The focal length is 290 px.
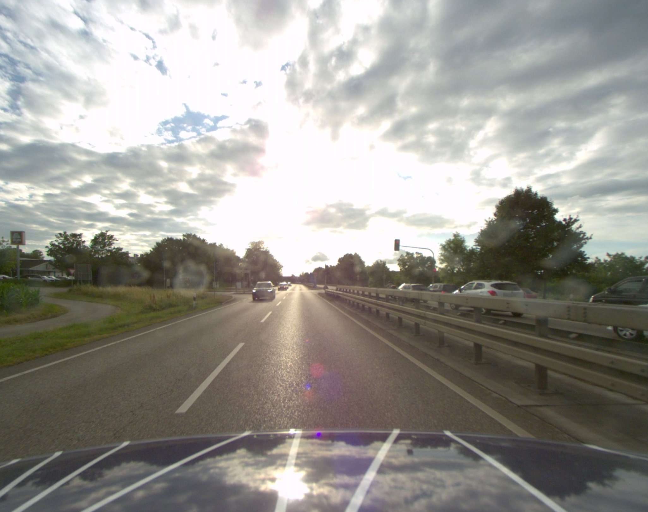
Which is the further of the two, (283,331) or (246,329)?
(246,329)

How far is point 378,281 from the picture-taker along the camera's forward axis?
69070mm

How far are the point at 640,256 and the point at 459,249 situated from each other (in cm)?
5765

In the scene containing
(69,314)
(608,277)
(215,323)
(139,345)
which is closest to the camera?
(139,345)

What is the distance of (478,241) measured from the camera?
33.6 meters

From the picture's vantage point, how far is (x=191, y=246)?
207 ft

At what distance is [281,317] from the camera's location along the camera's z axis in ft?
43.4

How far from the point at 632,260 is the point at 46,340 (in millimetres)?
94890

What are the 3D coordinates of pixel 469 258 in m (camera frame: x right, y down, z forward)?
(16.14, 0.46, 34.17)

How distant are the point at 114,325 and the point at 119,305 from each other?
1305 cm

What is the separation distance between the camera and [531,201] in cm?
3359

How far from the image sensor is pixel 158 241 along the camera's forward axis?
62030 millimetres

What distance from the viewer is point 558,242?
102 ft

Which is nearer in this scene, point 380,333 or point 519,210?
point 380,333

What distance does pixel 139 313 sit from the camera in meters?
16.3

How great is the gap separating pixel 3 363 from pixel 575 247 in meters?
42.3

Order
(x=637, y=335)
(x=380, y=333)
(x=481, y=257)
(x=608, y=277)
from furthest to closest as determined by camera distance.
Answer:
1. (x=608, y=277)
2. (x=481, y=257)
3. (x=380, y=333)
4. (x=637, y=335)

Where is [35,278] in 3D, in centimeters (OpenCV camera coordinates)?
(-5483, 418, 4982)

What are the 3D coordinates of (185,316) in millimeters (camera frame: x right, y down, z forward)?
(-7181, 3095, 13981)

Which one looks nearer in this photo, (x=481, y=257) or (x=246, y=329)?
(x=246, y=329)

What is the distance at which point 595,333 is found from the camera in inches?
120

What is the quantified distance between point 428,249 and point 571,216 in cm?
1267

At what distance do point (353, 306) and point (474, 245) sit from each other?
22.3m
